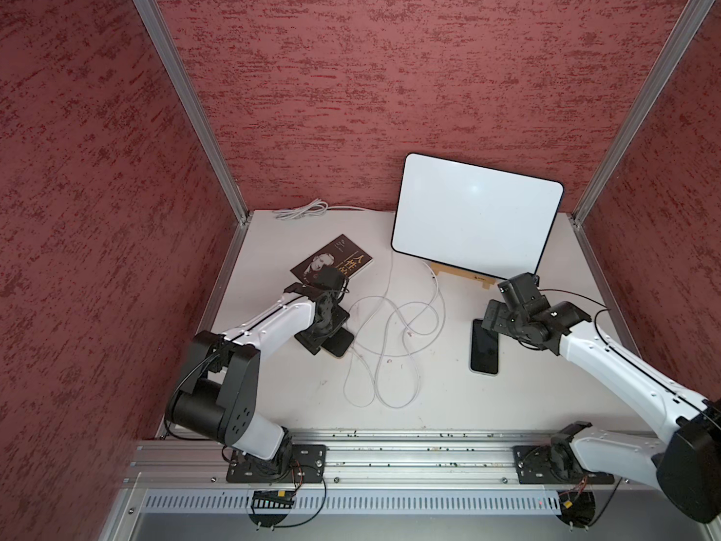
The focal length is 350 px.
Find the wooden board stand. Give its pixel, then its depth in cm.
(487, 282), 101.7 cm
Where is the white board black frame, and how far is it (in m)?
(492, 221), 0.917 m
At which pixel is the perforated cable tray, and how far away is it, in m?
(222, 502), 0.709 m
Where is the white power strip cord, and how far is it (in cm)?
(317, 205), 121.1 cm
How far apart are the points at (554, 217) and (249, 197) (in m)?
0.967
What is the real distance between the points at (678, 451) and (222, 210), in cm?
121.1
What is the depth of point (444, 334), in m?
0.949
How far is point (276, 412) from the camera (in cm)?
83.2
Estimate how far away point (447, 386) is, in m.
0.869
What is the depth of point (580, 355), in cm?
53.8
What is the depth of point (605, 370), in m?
0.505
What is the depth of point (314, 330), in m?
0.767
